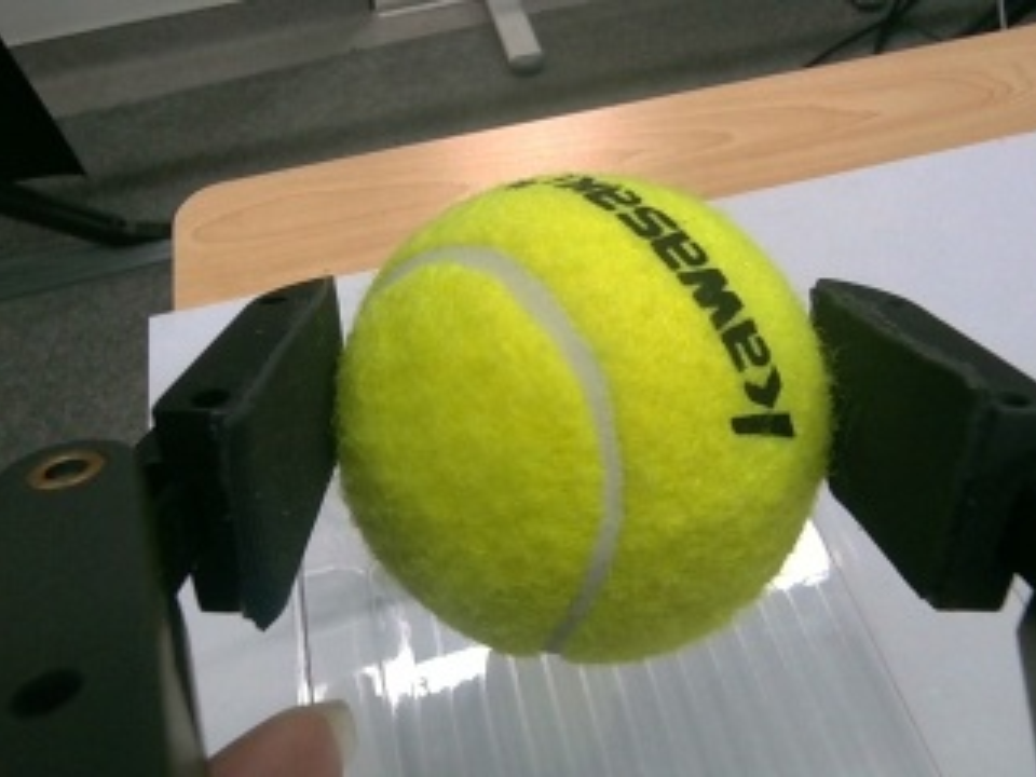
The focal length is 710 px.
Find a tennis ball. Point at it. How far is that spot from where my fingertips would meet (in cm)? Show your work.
Where the fingertips would meet: at (558, 358), depth ≈ 10.8 cm
Tennis ball: at (581, 380), depth ≈ 6.3 cm
Ahead = object depth - fingertip depth = 6.3 - 10.8 = -4.5 cm
Right of the fingertips ≈ 0.0 cm
Down from the fingertips ≈ 0.4 cm
Total distance = √(ahead² + right² + down²) = √((-4.5)² + 0.0² + 0.4²) = 4.5 cm
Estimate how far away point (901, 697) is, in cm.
20.9
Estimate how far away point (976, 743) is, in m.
0.203
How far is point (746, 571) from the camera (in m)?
0.074
